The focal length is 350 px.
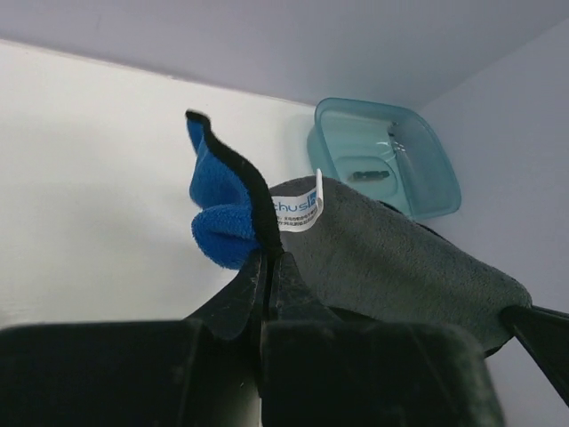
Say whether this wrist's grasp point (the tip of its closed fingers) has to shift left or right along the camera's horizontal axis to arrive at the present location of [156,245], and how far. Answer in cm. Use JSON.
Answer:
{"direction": "left", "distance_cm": 16.2}

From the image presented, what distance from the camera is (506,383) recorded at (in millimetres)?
671

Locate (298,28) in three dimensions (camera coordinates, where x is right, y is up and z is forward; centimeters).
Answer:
(1.6, 26.8, 48.8)

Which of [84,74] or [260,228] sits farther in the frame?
[84,74]

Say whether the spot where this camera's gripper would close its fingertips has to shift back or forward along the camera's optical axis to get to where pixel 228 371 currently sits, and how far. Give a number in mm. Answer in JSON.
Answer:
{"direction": "back", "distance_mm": 98}

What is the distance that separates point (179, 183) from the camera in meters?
0.488

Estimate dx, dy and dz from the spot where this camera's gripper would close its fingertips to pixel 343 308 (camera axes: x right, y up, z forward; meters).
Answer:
(0.044, -0.043, 0.082)

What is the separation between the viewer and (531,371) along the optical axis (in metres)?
0.637

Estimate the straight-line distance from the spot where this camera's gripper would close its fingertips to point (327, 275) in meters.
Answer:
0.084

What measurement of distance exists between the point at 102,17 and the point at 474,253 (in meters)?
0.749

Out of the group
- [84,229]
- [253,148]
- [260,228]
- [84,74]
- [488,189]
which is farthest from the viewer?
[488,189]

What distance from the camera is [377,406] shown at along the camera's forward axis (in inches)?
1.15

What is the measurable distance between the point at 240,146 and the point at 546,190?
0.543 metres

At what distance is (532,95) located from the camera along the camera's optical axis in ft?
2.044

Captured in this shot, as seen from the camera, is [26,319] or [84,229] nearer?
[26,319]

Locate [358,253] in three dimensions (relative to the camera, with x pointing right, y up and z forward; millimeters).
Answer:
(46, -22, 225)

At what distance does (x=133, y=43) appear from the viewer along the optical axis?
45.7cm

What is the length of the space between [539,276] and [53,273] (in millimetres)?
757

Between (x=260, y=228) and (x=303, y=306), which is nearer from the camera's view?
(x=303, y=306)

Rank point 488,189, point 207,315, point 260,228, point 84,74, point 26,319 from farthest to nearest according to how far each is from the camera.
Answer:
point 488,189
point 84,74
point 26,319
point 260,228
point 207,315

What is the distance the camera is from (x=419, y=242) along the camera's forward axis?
0.231m

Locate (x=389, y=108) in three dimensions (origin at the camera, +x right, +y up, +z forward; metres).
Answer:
(0.217, 0.231, 0.730)

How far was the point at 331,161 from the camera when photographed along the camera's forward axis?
22.22 inches

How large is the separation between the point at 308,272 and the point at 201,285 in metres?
0.283

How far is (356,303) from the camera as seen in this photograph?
0.762 ft

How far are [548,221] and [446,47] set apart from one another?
354 millimetres

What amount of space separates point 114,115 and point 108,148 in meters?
0.051
